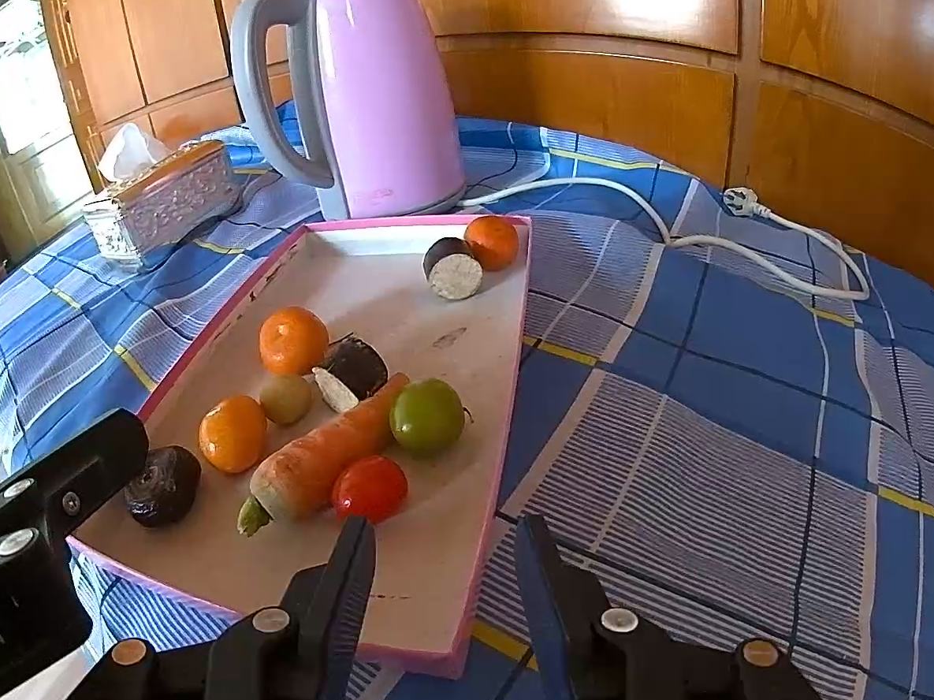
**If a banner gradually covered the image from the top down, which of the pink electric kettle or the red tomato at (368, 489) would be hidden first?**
The pink electric kettle

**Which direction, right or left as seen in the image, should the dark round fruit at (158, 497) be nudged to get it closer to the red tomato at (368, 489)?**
Right

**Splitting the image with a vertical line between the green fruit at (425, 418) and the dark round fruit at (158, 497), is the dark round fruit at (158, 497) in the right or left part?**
Left

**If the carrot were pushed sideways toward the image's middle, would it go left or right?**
Right

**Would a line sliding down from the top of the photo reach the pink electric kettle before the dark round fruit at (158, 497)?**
Yes

